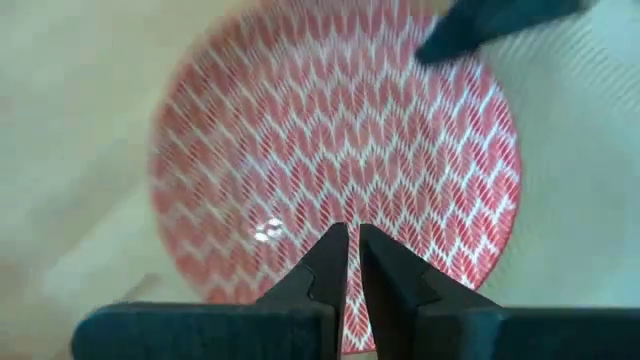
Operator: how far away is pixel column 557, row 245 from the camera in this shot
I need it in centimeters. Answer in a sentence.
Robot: Pixel column 557, row 245 is at a depth of 22.5cm.
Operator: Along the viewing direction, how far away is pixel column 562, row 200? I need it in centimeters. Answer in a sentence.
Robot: Pixel column 562, row 200 sits 22.6cm from the camera.
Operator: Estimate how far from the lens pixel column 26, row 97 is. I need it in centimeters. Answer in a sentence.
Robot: In camera coordinates, pixel column 26, row 97 has a depth of 20.3cm.
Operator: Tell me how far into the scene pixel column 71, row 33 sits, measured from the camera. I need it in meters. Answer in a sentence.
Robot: Relative to the camera, pixel column 71, row 33 sits at a depth of 0.206m.
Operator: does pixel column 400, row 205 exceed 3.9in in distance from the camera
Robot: Yes
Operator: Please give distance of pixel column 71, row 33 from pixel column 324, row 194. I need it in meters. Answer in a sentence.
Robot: Pixel column 71, row 33 and pixel column 324, row 194 sit about 0.193m from each other.
